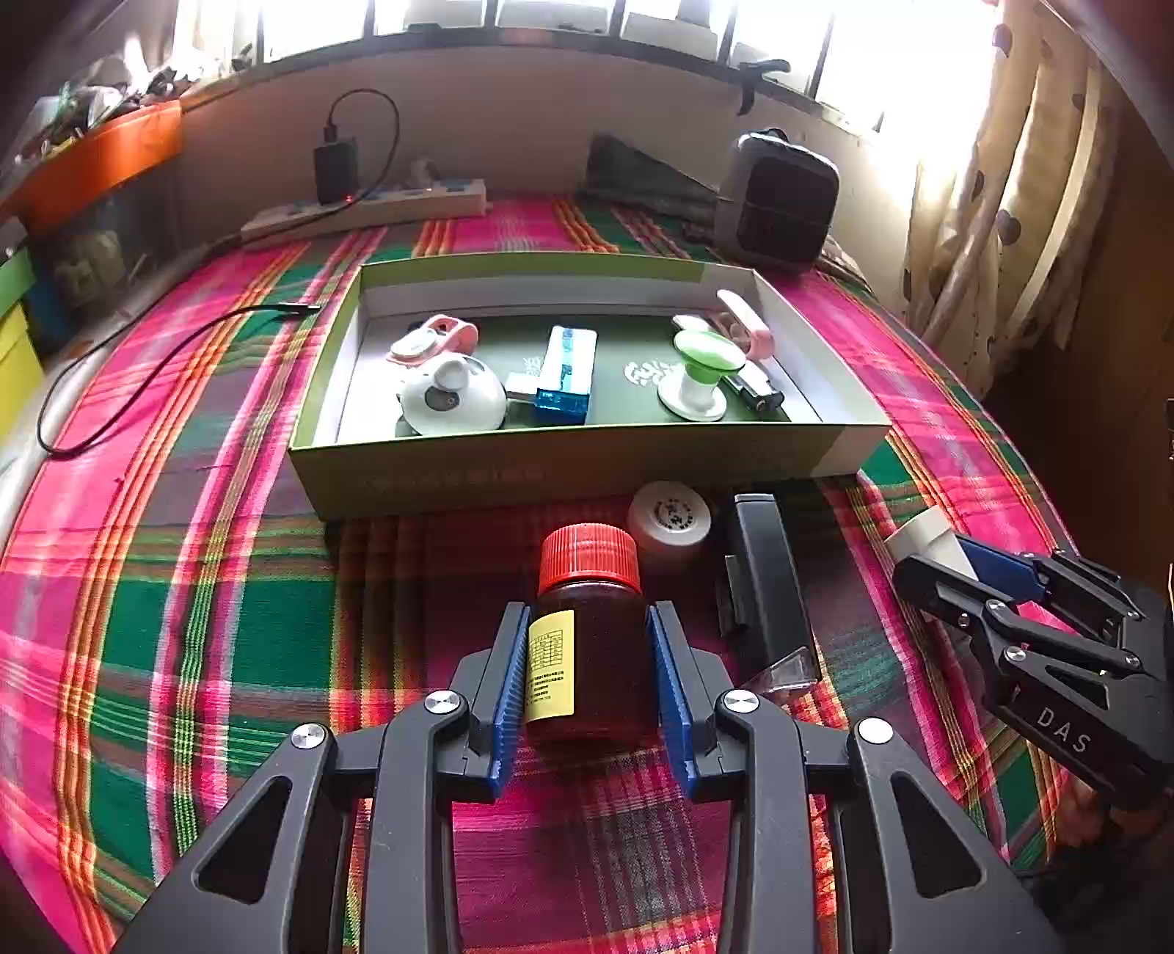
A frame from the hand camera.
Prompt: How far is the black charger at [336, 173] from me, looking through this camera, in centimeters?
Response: 30.3 cm

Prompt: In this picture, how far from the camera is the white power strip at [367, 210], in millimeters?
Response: 328 mm

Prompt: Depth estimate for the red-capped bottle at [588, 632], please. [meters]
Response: 0.099 m

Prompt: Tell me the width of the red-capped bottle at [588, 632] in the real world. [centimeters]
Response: 2.8 cm

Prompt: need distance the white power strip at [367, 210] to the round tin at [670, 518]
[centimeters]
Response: 40.9 cm

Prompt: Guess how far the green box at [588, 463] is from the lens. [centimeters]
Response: 14.7 cm

